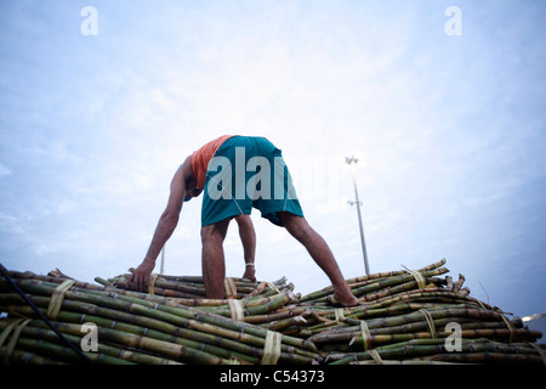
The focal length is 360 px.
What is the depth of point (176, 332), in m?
1.169
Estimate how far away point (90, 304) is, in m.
1.181
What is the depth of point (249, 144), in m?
1.993
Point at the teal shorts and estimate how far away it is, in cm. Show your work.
Position in the image: (248, 182)
Edges: (205, 184), (291, 180)
Apparent size = √((291 − 205)² + (184 − 180)²) = 86 px
Physical size ≈ 46.0 cm
Depth = focal length × physical size ÷ apparent size = 360 × 46.0 ÷ 86 = 192.6 cm
